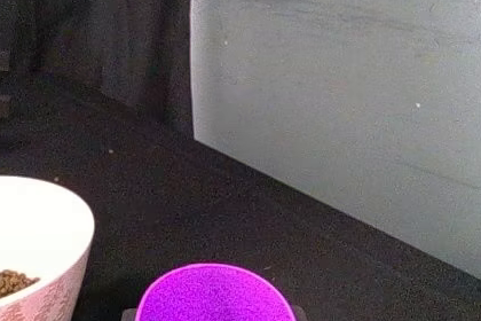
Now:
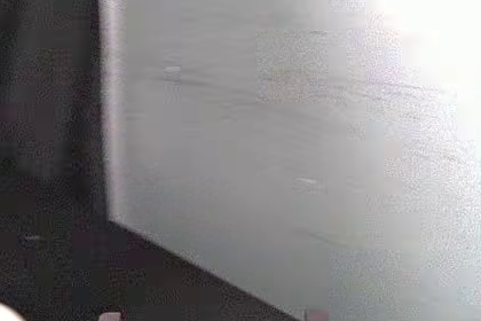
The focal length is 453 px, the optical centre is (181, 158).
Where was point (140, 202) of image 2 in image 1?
[225, 135]
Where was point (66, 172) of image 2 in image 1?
[150, 102]
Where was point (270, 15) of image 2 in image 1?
out of view
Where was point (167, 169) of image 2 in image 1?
[254, 98]
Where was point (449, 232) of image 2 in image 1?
out of view
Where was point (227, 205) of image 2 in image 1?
[319, 136]
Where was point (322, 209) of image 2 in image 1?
[432, 137]
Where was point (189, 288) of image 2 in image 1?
[275, 203]
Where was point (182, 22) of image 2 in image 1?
out of view
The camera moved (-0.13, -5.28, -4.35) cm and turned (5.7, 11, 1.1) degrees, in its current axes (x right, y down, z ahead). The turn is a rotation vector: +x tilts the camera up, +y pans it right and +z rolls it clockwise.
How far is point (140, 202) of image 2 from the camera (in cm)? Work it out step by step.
Match in image 1: (225, 135)
Lens distortion: small
Without the rotation = (225, 135) rotated by (-5.7, -11, -1.1) degrees = (138, 180)
Disparity in y = 180 - 202 = -22 px
Pixels from centre = 180 - 158 = 22 px
Depth = (focal length * move down - pixels from centre * move ahead) / disparity = (453 * (-5.28) - 22 * (-4.35)) / (-22) = (-2391.84 - (-95.7)) / (-22) = -2296.14 / (-22) = 104.4 cm
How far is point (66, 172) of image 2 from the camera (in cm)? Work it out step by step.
Match in image 1: (150, 102)
Lens distortion: small
Without the rotation = (150, 102) rotated by (-5.7, -11, -1.1) degrees = (60, 148)
Disparity in y = 148 - 172 = -24 px
Pixels from centre = 148 - 158 = -10 px
Depth = (focal length * move down - pixels from centre * move ahead) / disparity = (453 * (-5.28) - (-10) * (-4.35)) / (-24) = (-2391.84 - 43.5) / (-24) = -2435.34 / (-24) = 101.5 cm
